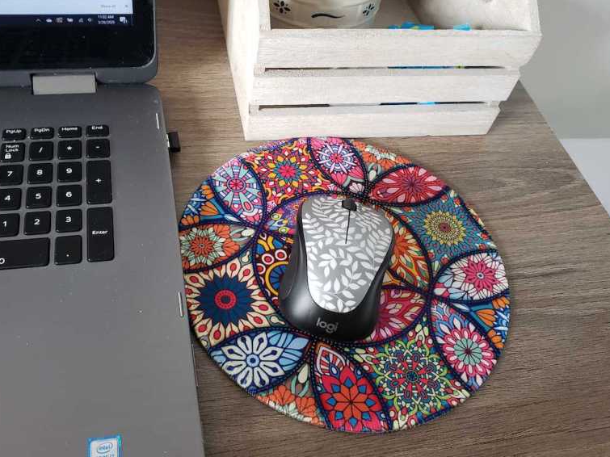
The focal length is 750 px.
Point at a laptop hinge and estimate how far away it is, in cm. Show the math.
Pixel: (64, 84)
Endpoints: (33, 85), (96, 83)
Span in pixels = sqrt((96 - 33)^2 + (85 - 83)^2) = 63 px
True span ≈ 4.4 cm
Depth = focal length * true span / span in pixels = 750 * 4.4 / 63 = 52.4 cm
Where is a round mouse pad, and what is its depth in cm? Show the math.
Pixel: (414, 293)
Endpoints: (184, 211), (497, 358)
Span in pixels = sqrt((497 - 184)^2 + (358 - 211)^2) = 346 px
True span ≈ 22.6 cm
Depth = focal length * true span / span in pixels = 750 * 22.6 / 346 = 49.0 cm
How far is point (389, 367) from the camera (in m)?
0.458
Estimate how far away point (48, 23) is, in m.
0.500
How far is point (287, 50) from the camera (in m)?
0.513
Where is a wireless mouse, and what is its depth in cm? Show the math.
Pixel: (337, 268)
Endpoints: (326, 337), (348, 199)
Span in pixels = sqrt((348 - 326)^2 + (337 - 199)^2) = 140 px
True span ≈ 8.5 cm
Depth = focal length * true span / span in pixels = 750 * 8.5 / 140 = 45.5 cm
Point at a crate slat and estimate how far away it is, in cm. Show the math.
Pixel: (394, 48)
Endpoints: (258, 48), (535, 48)
Span in pixels = 535 - 258 = 277 px
True span ≈ 19.5 cm
Depth = focal length * true span / span in pixels = 750 * 19.5 / 277 = 52.8 cm
